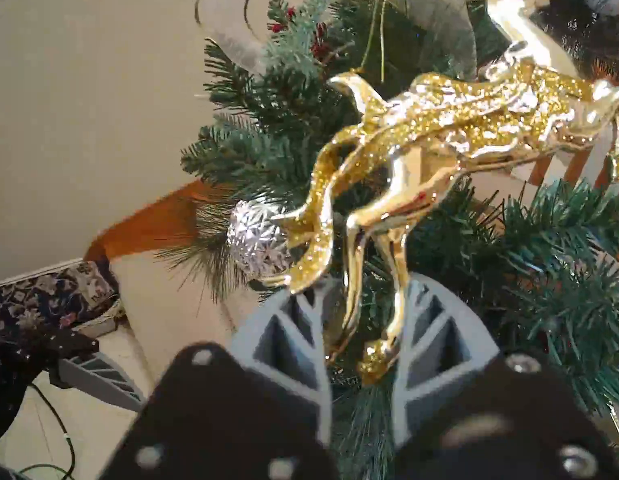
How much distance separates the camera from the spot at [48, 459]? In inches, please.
45 in or so.
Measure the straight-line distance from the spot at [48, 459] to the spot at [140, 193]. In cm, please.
That's roughly 99 cm.
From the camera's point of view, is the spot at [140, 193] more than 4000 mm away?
No.
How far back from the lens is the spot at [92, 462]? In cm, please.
Maybe 117 cm.
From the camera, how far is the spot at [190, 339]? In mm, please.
Depth: 1439 mm.
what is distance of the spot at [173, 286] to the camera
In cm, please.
It's 160 cm away.
